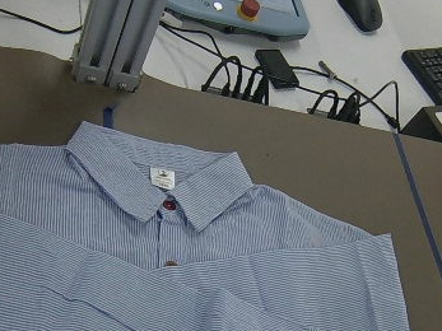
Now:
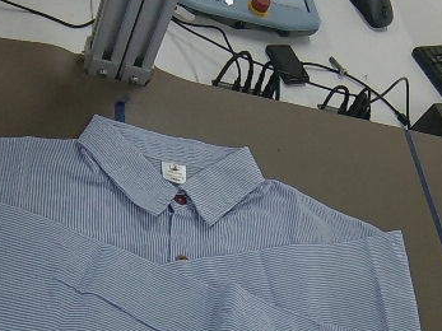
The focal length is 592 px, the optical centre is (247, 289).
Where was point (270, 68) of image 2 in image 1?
[259, 72]
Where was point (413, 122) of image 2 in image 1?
[402, 126]
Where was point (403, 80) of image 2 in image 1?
[392, 84]
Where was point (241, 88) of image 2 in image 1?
[230, 93]
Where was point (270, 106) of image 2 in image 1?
[260, 111]
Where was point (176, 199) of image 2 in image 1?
[165, 205]
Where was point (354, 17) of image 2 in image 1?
[343, 20]
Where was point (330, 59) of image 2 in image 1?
[320, 63]
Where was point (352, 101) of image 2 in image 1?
[341, 105]
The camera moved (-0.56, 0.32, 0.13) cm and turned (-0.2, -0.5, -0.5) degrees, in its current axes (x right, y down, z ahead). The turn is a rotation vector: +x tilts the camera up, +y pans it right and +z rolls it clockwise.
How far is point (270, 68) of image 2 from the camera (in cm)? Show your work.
Same point in image 1: (259, 72)
Lens distortion: small
With the camera's turn undone = (259, 72) rotated by (0.2, 0.5, 0.5) degrees = (266, 70)
Shift in x = 266 - 270 = -4 px, too small to triangulate
Depth by eye: about 88.6 cm
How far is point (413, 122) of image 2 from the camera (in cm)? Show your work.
Same point in image 1: (402, 126)
Lens distortion: small
With the camera's turn undone = (402, 126) rotated by (0.2, 0.5, 0.5) degrees = (409, 125)
Shift in x = 409 - 413 = -4 px, too small to triangulate
Depth by eye: about 101.9 cm
